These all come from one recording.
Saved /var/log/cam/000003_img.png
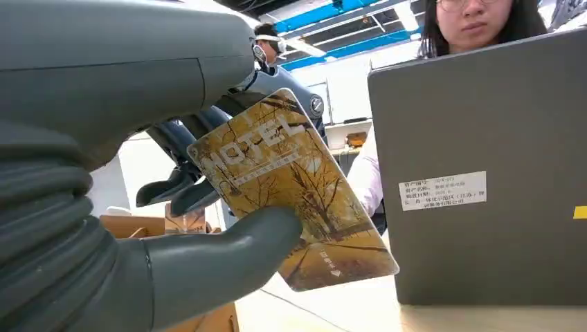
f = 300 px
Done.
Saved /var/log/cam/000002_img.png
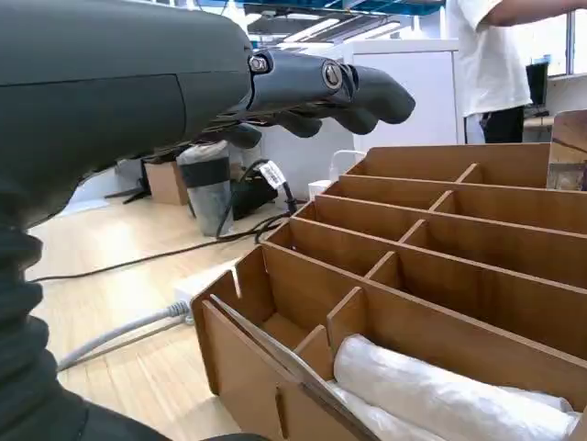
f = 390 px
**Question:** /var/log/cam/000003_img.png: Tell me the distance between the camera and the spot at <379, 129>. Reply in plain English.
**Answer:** The spot at <379, 129> is at a depth of 210 mm.

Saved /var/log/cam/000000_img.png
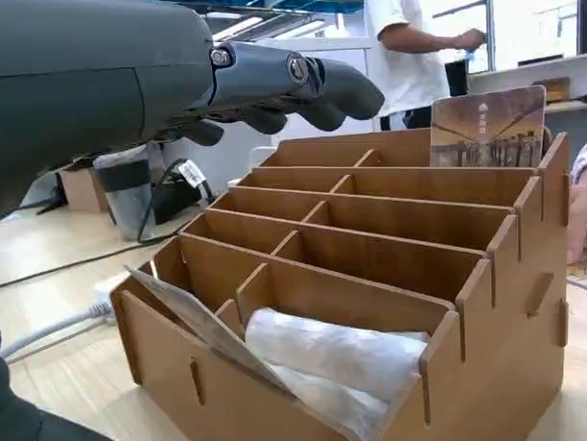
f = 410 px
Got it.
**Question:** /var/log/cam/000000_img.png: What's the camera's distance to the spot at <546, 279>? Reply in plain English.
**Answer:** The range from the camera to the spot at <546, 279> is 174 mm.

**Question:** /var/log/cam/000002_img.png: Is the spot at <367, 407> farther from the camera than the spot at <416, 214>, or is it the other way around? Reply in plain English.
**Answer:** Of the spot at <367, 407> and the spot at <416, 214>, the one with the larger depth is the spot at <416, 214>.

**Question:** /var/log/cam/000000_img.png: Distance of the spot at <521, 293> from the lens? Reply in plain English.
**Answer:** In camera coordinates, the spot at <521, 293> has a depth of 158 mm.

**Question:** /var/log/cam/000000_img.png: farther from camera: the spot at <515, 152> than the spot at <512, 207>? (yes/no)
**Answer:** yes

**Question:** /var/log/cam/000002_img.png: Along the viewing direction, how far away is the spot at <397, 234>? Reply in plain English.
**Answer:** The depth of the spot at <397, 234> is 197 mm.

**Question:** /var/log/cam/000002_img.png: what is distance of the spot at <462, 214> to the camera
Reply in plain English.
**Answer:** In camera coordinates, the spot at <462, 214> has a depth of 186 mm.

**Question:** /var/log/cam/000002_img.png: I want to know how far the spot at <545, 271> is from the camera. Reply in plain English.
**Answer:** Measured from the camera, the spot at <545, 271> is 142 mm away.

